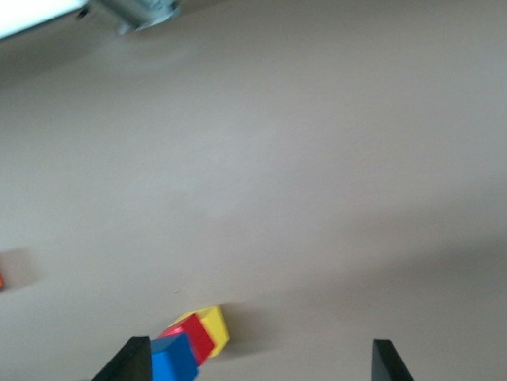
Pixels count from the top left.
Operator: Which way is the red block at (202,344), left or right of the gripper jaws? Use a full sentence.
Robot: The lateral correction needed for the red block at (202,344) is to the left.
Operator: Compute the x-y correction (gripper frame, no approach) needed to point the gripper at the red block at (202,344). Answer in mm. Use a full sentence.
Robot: The in-plane displacement from the gripper axis to the red block at (202,344) amounts to 87 millimeters to the left and 121 millimeters down.
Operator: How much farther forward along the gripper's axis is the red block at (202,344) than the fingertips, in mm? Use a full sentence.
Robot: Along the gripper's pointing direction, the red block at (202,344) lies ahead of the fingertips by 253 millimeters.
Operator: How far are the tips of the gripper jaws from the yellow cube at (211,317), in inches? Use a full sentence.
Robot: Distance from the claw tips to the yellow cube at (211,317) is estimated at 13.1 inches.
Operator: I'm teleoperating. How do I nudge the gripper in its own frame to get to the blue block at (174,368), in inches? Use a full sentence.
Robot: Using the gripper's own axes, the move from the fingertips to the blue block at (174,368) is 3.9 inches to the left, 4.4 inches down and 7.2 inches forward.
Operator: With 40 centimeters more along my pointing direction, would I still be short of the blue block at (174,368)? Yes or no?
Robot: No.
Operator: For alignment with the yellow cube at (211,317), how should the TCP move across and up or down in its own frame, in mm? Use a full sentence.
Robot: To line the gripper up with the yellow cube at (211,317) in its own frame, it should move 86 millimeters to the left and 109 millimeters down.
